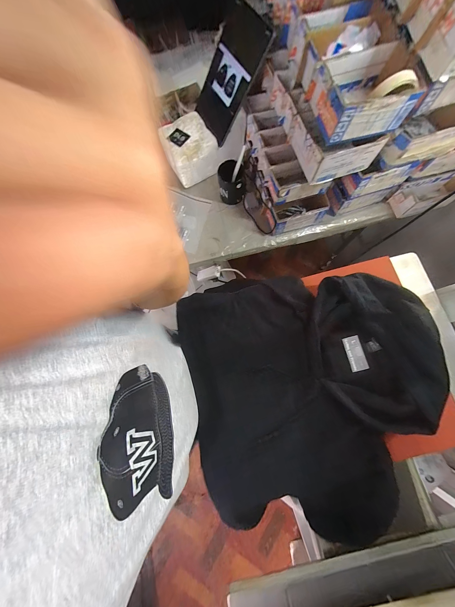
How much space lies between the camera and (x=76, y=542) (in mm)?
150

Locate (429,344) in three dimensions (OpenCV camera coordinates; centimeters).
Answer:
(39.0, 7.9, 41.1)

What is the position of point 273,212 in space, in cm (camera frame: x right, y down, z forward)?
(13.6, -27.0, 63.3)

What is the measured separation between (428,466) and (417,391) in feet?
2.492

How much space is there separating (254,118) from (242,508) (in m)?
0.954

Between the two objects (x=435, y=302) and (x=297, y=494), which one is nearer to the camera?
(x=297, y=494)

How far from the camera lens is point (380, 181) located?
22.24 inches

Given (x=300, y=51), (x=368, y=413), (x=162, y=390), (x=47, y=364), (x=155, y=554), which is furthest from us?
(x=155, y=554)

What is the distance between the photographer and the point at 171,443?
11.52 inches

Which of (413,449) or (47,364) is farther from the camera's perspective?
(413,449)

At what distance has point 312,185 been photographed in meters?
0.544

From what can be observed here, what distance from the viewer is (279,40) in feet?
1.677

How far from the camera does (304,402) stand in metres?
0.429

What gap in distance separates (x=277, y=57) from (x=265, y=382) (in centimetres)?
77.3

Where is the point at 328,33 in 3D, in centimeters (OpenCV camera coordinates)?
(19.5, -52.3, 41.4)

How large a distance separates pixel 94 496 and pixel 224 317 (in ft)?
1.136

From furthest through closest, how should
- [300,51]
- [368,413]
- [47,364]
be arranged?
[300,51], [368,413], [47,364]

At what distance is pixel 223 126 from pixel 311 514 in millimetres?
991

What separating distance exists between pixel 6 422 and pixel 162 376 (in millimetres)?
191

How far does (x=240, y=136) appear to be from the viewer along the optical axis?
2.122 feet

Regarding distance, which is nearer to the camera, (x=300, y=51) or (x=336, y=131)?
(x=336, y=131)

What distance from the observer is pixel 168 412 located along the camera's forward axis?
0.307m

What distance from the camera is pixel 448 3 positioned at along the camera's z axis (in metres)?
0.328
